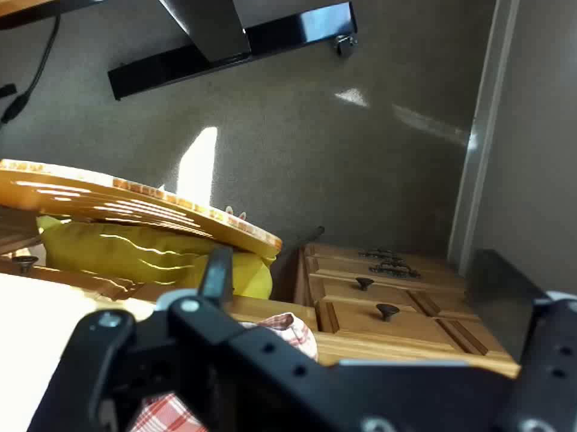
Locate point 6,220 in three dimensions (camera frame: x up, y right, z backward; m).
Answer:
(-0.009, -0.589, -0.889)

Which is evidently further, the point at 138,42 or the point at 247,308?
the point at 138,42

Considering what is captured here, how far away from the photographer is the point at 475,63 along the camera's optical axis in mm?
1191

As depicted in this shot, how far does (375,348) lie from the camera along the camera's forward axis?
498mm

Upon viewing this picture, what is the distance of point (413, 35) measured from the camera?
1.18 metres

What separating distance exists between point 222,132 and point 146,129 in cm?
21.2

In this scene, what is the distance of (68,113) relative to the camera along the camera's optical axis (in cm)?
120.6

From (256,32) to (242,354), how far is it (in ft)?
3.64

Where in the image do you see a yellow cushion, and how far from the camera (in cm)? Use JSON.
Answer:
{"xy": [118, 252], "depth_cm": 75.7}

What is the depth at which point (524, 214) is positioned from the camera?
952 mm

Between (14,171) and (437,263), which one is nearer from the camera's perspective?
(14,171)

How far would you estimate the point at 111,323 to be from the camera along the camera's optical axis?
0.338 ft

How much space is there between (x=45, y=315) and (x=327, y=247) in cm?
78.4

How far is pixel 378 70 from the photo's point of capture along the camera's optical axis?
1.19m

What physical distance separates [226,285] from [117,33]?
4.096 feet

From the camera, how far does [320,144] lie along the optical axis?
121.5 cm

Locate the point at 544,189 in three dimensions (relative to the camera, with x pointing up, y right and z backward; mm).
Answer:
(52, 500, -895)
